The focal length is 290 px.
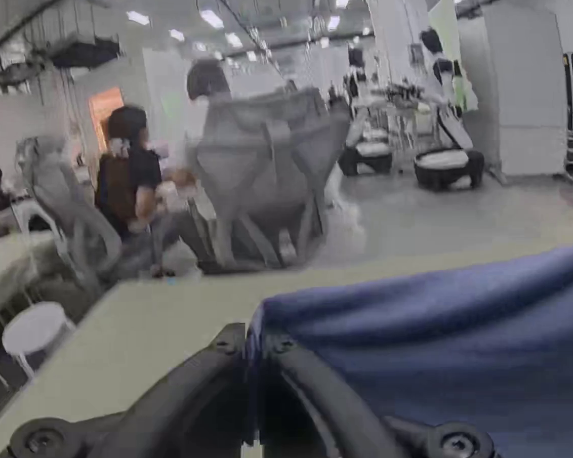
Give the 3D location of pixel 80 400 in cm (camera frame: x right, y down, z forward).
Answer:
(-47.3, 42.9, 49.3)

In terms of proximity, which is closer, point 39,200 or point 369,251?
point 39,200

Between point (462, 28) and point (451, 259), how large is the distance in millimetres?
3200

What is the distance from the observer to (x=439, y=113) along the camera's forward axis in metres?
2.419

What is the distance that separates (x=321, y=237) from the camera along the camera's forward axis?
45.89 inches

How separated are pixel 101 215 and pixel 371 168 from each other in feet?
9.985

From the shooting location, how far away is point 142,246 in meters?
1.303

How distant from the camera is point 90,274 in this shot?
3.706 feet

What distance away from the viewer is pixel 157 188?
1221mm

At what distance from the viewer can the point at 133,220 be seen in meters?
1.199

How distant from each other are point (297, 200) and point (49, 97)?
23.733ft

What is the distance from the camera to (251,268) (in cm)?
107.6

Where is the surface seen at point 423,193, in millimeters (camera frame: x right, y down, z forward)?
(1356, -323, 2636)

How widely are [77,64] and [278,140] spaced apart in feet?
22.479

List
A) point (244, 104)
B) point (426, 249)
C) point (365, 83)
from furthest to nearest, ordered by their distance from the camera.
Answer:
point (365, 83) → point (426, 249) → point (244, 104)

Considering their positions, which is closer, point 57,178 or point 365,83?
point 57,178

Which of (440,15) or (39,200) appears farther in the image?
(440,15)

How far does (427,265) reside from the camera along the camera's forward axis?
828 mm

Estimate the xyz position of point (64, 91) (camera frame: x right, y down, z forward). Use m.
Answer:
(-5.187, -3.201, 4.868)

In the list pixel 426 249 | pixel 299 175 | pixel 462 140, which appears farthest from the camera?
pixel 462 140

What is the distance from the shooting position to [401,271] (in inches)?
33.01

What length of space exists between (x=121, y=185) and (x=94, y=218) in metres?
0.197

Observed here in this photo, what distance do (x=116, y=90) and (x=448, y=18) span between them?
648.1 cm
